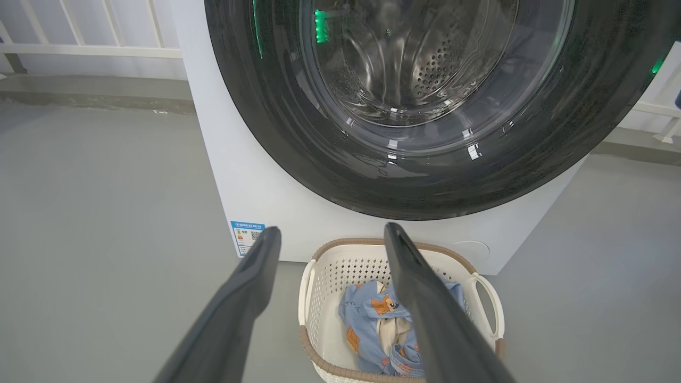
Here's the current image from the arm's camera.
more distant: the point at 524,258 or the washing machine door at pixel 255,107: point at 524,258
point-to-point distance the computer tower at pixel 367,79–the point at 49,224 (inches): not in this picture
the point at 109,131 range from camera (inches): 37.6
